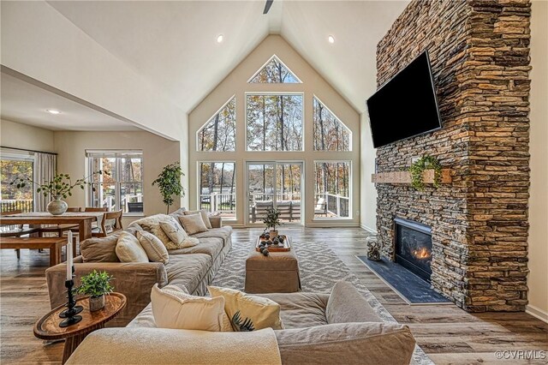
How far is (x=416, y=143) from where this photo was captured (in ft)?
12.6

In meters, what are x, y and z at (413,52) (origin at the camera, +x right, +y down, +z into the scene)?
(2.05, -1.92, 3.91)

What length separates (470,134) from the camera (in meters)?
2.86

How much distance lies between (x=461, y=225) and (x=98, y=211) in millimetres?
6262

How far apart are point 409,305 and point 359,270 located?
114cm

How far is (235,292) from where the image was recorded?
152 cm

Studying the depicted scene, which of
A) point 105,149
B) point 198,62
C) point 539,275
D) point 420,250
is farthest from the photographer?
point 105,149

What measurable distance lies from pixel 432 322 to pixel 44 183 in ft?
28.0

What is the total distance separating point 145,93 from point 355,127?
18.1 feet

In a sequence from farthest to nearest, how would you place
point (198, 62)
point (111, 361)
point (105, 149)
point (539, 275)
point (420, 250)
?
point (105, 149), point (198, 62), point (420, 250), point (539, 275), point (111, 361)

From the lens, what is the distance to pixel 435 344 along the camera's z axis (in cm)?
228

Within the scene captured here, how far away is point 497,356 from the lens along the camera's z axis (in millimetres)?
2158

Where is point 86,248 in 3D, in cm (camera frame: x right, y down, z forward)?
(-187, 66, 263)

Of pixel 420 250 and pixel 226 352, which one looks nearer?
pixel 226 352

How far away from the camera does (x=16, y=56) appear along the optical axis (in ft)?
7.30

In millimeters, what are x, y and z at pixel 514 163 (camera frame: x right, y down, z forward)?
(2591, -208, 2854)

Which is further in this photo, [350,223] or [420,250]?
[350,223]

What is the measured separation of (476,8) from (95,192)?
28.6 feet

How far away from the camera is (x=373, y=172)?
669 centimetres

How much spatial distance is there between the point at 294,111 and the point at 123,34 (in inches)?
200

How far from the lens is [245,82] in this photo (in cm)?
759

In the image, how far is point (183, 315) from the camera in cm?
124
